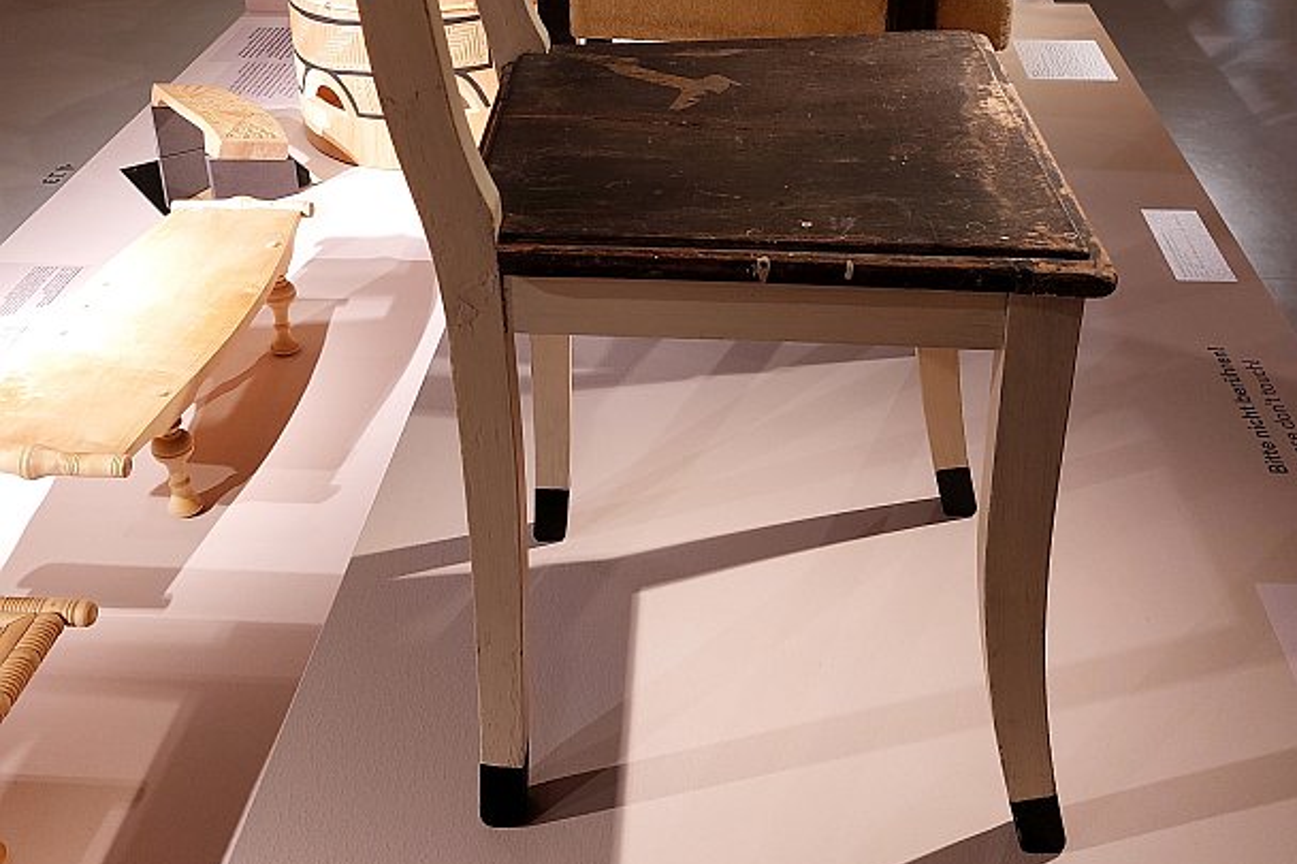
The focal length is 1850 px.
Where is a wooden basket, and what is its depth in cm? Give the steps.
Location: (348, 52)
Edge pixels: (286, 1), (487, 112)
Apparent size = √((487 - 286)² + (112 - 1)²) = 230 px
Real size ≈ 34.2 cm
Depth = focal length × real size / apparent size = 1850 × 34.2 / 230 = 275.1 cm
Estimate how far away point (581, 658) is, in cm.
185.6
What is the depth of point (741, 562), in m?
1.943
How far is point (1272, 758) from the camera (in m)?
1.784
